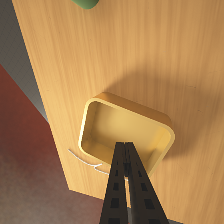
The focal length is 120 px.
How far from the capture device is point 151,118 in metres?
0.161

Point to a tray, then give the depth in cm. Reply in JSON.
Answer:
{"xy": [124, 128], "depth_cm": 22.0}

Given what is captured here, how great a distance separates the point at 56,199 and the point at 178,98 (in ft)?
2.093

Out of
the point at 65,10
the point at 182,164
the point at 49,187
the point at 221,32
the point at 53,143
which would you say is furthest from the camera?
the point at 53,143

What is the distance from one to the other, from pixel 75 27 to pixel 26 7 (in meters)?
0.096

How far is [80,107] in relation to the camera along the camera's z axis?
0.238m

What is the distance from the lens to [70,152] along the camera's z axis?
0.292m

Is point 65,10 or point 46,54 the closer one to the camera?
point 65,10

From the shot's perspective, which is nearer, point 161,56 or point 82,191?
point 161,56

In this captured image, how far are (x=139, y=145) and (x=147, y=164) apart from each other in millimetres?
38

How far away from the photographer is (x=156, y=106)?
19.0 cm

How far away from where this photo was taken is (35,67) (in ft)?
0.781

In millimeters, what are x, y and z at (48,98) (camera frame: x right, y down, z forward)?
(-133, -29, 256)

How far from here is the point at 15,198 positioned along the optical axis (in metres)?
0.441

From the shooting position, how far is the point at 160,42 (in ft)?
0.520

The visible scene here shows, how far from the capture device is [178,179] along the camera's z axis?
0.226 metres

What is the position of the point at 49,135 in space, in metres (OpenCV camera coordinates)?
(-0.332, 0.127, 0.651)

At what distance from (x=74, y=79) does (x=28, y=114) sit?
1.770 feet
